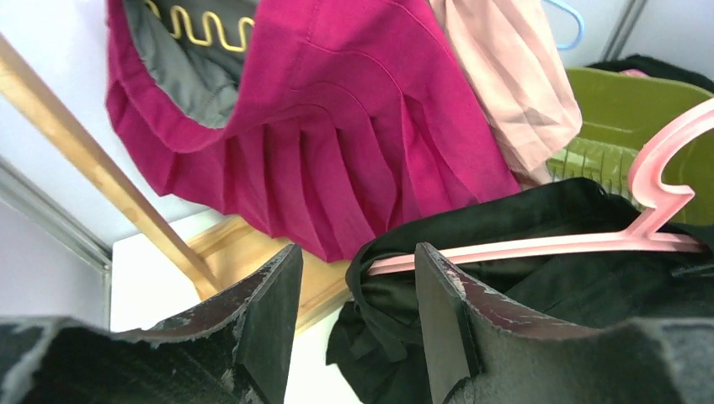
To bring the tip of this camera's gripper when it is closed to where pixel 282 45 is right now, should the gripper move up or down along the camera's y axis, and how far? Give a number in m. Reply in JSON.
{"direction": "up", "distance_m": 0.124}

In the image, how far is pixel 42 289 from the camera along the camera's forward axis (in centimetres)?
52.2

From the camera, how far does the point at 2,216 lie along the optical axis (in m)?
0.503

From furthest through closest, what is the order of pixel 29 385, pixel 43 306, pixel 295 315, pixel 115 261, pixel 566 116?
pixel 115 261
pixel 43 306
pixel 566 116
pixel 295 315
pixel 29 385

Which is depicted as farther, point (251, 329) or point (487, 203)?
point (487, 203)

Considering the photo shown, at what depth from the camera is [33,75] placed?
0.879 feet

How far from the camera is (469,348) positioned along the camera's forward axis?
0.228ft

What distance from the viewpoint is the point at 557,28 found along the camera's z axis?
75.5 centimetres

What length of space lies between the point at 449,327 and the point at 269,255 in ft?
1.937

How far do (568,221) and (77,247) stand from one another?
74.1 cm

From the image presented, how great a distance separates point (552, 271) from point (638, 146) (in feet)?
1.894

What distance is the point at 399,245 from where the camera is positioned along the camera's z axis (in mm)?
283

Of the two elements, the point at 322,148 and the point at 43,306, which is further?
the point at 43,306

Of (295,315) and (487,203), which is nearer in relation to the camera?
(295,315)

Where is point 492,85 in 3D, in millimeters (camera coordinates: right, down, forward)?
(104, -95, 291)

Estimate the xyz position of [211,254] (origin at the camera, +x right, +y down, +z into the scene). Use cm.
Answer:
(-27.0, 9.2, 65.0)

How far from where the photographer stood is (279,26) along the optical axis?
0.761ft

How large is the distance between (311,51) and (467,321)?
0.228 metres

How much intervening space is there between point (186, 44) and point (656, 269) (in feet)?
1.588

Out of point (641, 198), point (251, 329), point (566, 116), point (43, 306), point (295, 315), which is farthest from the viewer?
point (43, 306)

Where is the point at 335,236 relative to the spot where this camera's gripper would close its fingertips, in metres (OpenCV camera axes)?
(-0.037, 0.028, 0.374)

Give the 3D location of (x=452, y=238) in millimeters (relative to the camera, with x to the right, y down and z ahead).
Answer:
(71, 28, 287)

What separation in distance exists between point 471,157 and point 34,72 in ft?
1.113

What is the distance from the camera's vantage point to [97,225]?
2.111ft

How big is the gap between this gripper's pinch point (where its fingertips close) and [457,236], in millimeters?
158

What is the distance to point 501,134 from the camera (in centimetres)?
30.7

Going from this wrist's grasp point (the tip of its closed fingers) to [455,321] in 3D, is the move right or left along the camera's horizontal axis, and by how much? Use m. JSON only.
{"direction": "right", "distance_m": 0.022}
